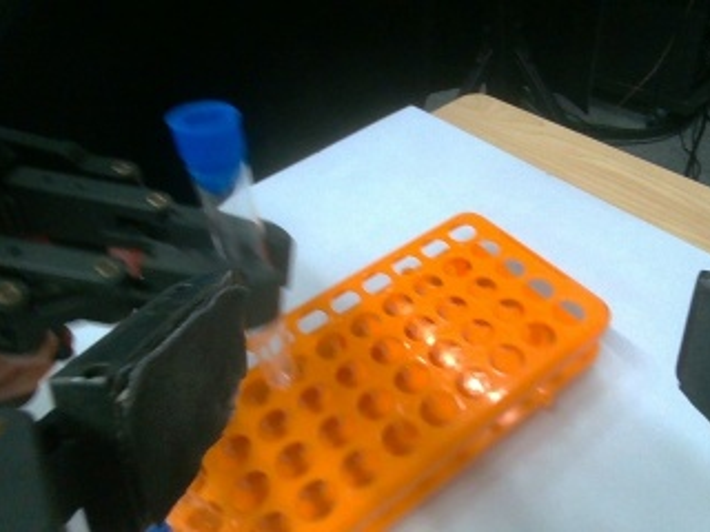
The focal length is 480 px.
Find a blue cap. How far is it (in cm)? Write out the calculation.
Pixel: (205, 123)
Edges: (196, 103), (231, 184)
Size in pixels = sqrt((231 - 196)^2 + (184 - 103)^2) = 88 px
Actual size: about 2.2 cm
Distance from the camera = focal length * actual size / size in pixels = 480 * 2.2 / 88 = 12.0 cm
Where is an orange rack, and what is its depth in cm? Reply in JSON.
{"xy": [440, 346], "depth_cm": 25.8}
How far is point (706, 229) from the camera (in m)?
0.38
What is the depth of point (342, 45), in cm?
114.0
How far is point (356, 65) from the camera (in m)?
1.20
